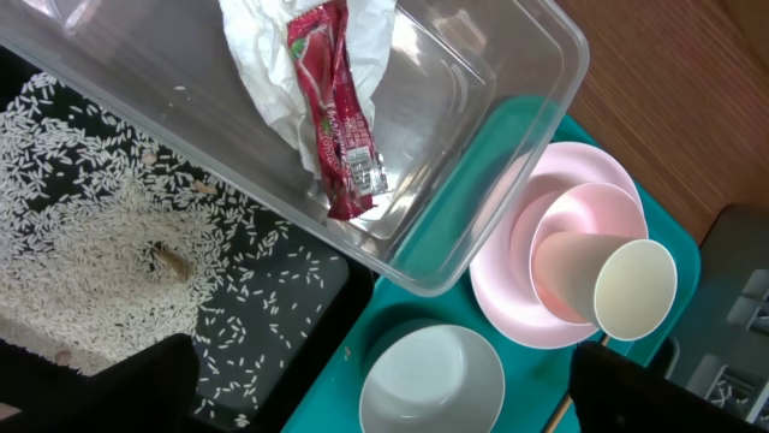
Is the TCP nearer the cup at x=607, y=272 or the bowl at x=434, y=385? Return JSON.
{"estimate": "cup"}
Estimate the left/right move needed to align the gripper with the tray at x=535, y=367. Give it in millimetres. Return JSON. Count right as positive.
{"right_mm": 146}
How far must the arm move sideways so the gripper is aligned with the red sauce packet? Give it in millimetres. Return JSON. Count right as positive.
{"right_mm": -22}
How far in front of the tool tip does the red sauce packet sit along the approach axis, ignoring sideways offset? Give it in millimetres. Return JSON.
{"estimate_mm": 184}
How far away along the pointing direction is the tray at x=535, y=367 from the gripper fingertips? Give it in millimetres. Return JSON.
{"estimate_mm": 206}
